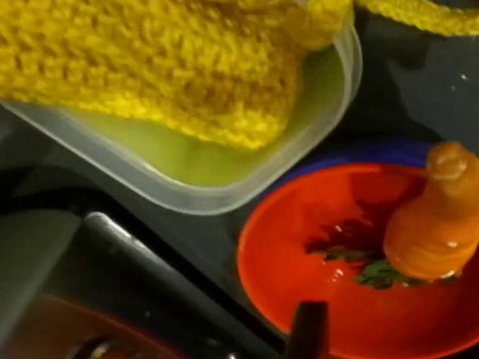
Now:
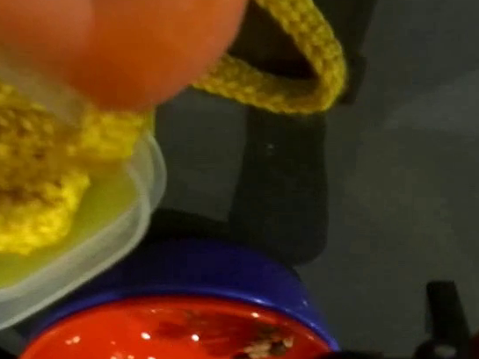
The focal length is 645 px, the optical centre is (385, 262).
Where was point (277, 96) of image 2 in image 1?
[449, 22]
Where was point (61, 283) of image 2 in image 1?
[281, 160]
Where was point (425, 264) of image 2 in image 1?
out of view
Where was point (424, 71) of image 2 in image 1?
out of view
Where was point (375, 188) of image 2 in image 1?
out of view
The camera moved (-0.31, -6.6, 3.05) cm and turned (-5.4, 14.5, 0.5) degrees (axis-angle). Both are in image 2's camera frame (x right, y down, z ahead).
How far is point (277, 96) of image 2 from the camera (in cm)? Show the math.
In image 1: (449, 22)
Lens distortion: small
Without the rotation = (449, 22) rotated by (5.4, -14.5, -0.5) degrees = (281, -52)
Disparity in y = -52 - 96 = -148 px
Pixels from centre = -52 - 262 = -314 px
Depth = (focal length · move down - pixels from centre · move ahead) / disparity = (645 · (-6.6) - (-314) · 3.05) / (-148) = (-4257 - (-957.7)) / (-148) = -3299.3 / (-148) = 22.3 cm
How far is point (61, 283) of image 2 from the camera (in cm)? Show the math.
In image 1: (281, 160)
Lens distortion: small
Without the rotation = (281, 160) rotated by (5.4, -14.5, -0.5) degrees = (97, 87)
Disparity in y = 87 - 283 = -196 px
Pixels from centre = 87 - 262 = -175 px
Depth = (focal length · move down - pixels from centre · move ahead) / disparity = (645 · (-6.6) - (-175) · 3.05) / (-196) = (-4257 - (-533.75)) / (-196) = -3723.25 / (-196) = 19.0 cm
